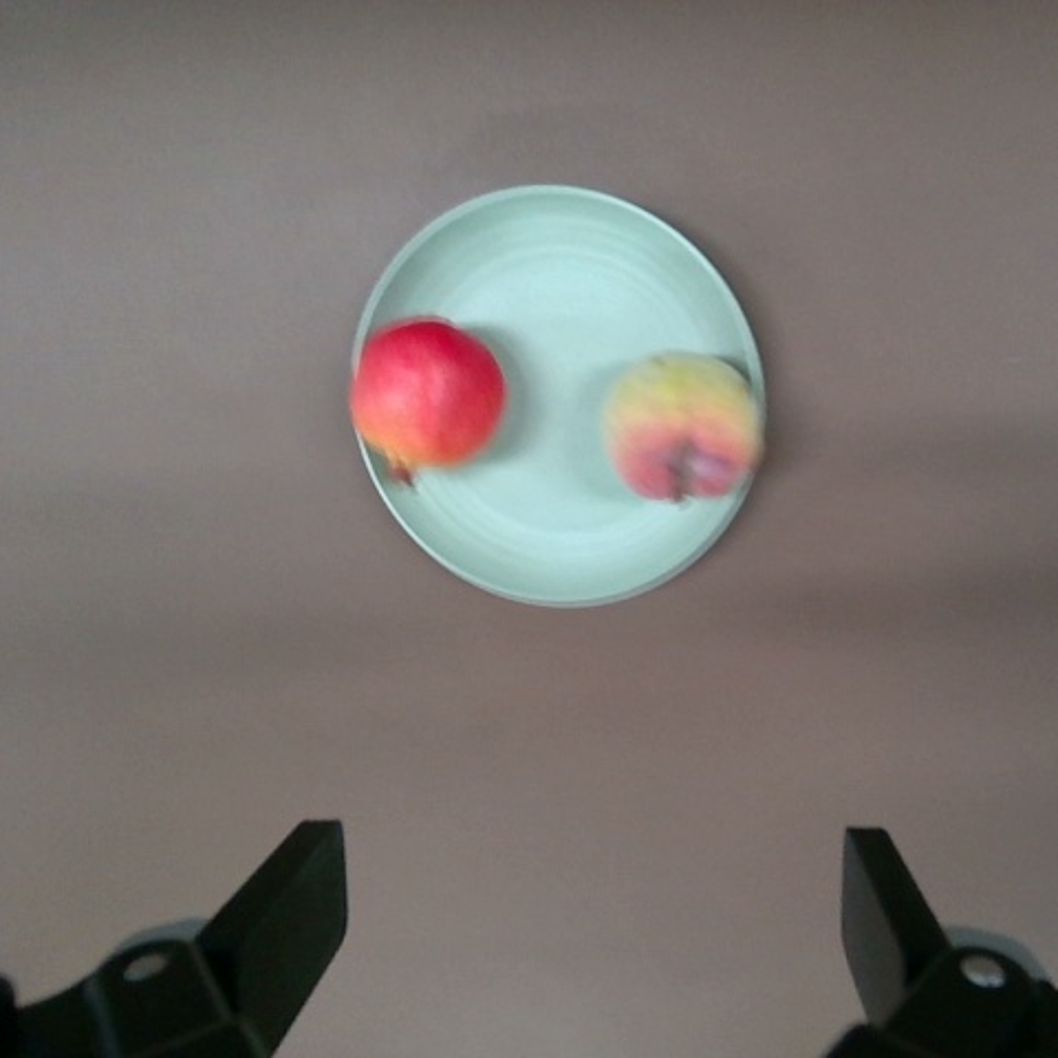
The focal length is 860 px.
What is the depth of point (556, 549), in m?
0.501
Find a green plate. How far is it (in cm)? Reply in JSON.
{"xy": [571, 281], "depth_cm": 46.6}
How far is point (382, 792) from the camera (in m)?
0.563
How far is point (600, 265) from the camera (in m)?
0.462
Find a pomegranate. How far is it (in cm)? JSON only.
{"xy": [428, 386], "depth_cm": 42.5}
